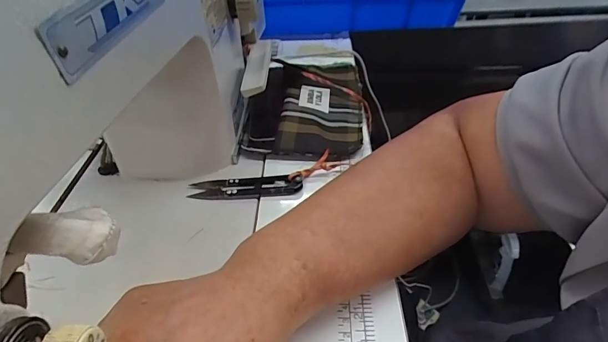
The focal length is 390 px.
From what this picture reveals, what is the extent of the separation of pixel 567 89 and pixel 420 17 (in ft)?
1.474

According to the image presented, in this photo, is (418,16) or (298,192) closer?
(298,192)

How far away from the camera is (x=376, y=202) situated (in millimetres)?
269

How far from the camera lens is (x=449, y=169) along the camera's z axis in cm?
28.7

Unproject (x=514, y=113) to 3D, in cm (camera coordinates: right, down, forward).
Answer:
(14.8, -4.0, 27.1)

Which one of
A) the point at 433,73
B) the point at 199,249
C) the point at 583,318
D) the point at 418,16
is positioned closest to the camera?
the point at 583,318

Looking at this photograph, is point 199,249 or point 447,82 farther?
point 447,82

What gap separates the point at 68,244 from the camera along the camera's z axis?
13.7cm

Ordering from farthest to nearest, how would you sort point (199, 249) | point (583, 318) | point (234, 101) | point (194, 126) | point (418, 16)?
point (418, 16) > point (234, 101) > point (194, 126) > point (199, 249) > point (583, 318)

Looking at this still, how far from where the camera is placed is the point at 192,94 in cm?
32.4

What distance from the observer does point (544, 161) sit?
0.246 meters

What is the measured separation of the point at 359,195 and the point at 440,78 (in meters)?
0.704

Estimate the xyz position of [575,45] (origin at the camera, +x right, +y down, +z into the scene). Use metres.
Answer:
(0.584, -0.270, 0.829)

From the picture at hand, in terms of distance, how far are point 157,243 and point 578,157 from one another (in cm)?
30.8

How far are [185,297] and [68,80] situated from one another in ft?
0.412

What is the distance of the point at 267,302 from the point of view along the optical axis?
21.1 centimetres

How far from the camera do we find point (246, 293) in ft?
0.697

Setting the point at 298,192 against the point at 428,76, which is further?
the point at 428,76

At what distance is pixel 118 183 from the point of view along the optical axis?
14.58 inches

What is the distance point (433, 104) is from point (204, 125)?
786mm

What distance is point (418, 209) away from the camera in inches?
10.61

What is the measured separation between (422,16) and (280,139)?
0.405 meters

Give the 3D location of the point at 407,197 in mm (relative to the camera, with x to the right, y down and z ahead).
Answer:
(73, 19, 273)
